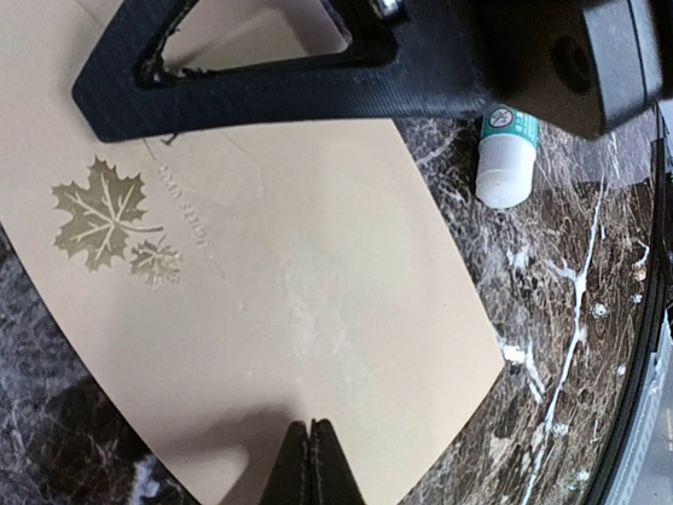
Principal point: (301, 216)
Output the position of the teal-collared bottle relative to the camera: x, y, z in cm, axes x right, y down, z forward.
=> 7.7, -3.1, 13.8
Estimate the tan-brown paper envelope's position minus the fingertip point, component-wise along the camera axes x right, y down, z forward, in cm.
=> -1.5, -3.9, 0.5
